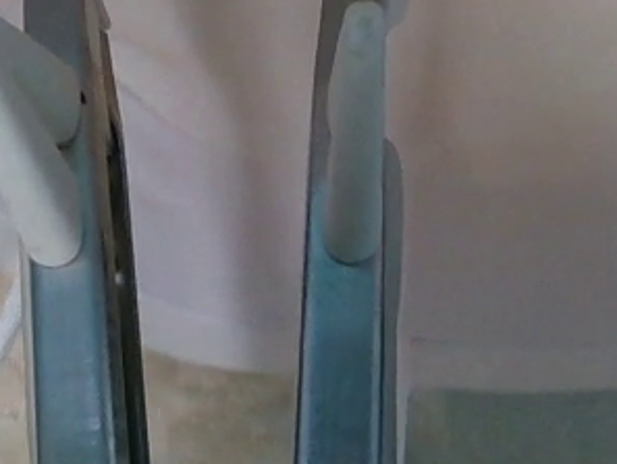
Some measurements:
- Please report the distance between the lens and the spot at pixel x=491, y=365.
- 0.236 m
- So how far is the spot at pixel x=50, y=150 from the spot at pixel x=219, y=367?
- 0.150 m
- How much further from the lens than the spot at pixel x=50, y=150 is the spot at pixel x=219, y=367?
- 0.143 m
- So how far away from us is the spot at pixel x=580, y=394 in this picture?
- 0.243 m
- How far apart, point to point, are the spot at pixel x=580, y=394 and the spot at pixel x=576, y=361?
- 0.010 m
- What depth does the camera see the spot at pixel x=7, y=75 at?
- 0.069 m
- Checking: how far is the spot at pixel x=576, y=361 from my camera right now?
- 0.240 m
